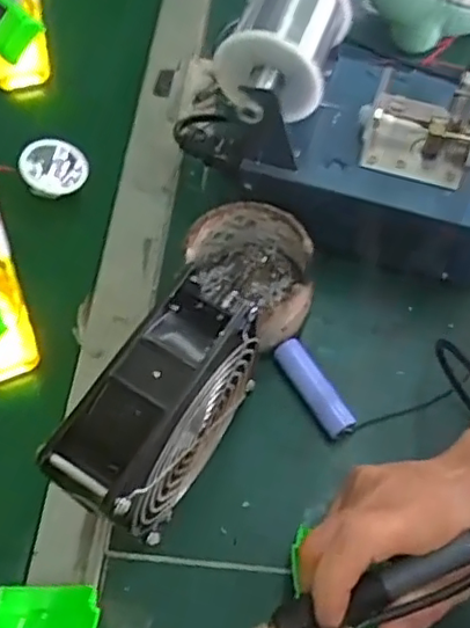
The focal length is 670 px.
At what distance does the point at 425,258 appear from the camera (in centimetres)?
43.5

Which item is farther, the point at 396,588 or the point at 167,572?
the point at 167,572

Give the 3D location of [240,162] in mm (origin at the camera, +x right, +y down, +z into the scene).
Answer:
(3, -93, 417)

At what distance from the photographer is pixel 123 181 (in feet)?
1.634

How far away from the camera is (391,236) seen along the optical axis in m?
0.423

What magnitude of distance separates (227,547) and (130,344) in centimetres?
14.7

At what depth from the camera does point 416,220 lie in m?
0.403

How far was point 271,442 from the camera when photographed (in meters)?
0.406

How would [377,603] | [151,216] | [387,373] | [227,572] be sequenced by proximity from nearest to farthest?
[377,603] → [227,572] → [387,373] → [151,216]

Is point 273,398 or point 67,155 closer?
point 273,398

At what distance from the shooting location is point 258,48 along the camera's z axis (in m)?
0.372

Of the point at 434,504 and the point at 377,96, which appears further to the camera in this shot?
the point at 377,96

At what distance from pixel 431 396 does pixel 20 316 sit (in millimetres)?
268

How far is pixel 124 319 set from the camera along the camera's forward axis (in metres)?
0.448

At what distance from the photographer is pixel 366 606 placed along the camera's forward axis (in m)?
0.301

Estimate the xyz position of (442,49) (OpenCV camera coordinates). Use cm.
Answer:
(17.3, -22.0, 55.0)

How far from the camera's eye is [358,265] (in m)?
0.463

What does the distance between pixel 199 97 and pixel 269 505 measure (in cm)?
30.9

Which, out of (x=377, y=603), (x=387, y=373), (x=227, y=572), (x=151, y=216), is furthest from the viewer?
(x=151, y=216)

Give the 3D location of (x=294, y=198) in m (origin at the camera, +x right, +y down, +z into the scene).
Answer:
(0.038, -0.074, 0.428)

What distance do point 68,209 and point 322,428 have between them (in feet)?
0.835

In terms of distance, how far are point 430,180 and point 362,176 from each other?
1.62 inches

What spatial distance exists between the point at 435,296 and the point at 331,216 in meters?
0.092
